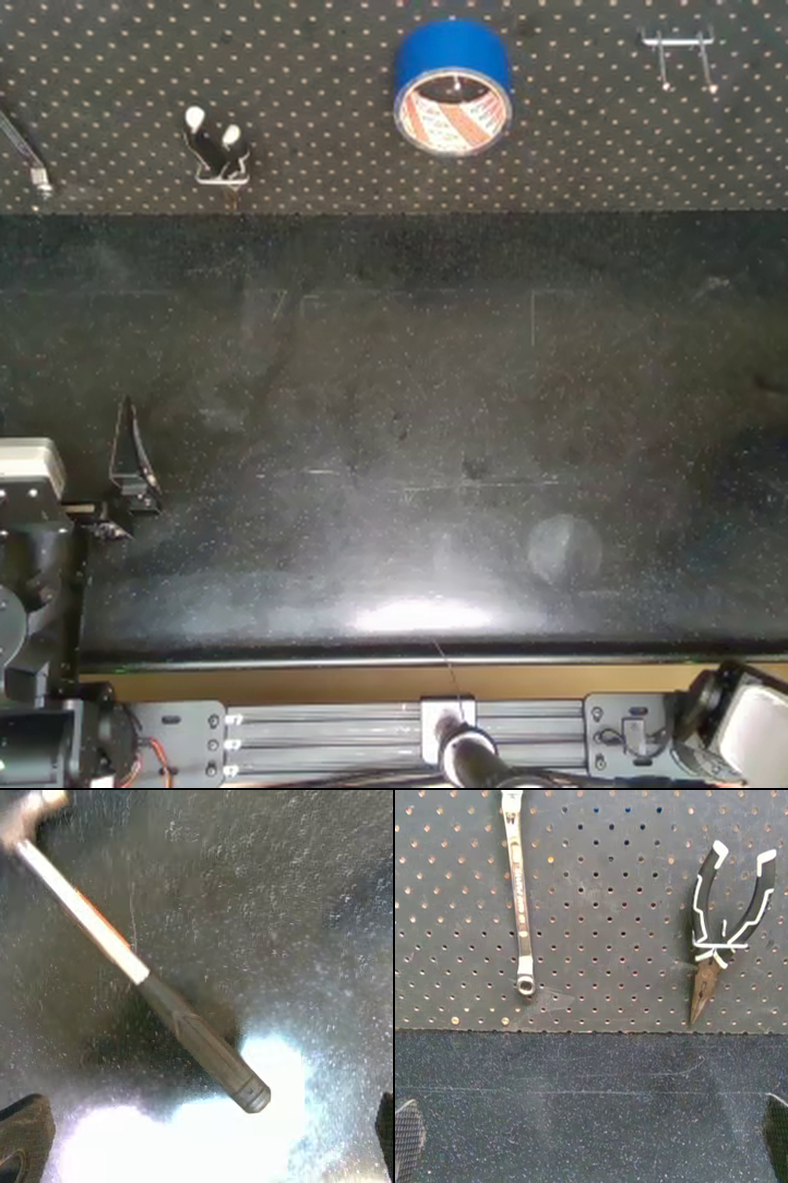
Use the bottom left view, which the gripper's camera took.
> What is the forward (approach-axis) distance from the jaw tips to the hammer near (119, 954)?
about 81 mm
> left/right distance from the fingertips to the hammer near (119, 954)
47 mm to the left
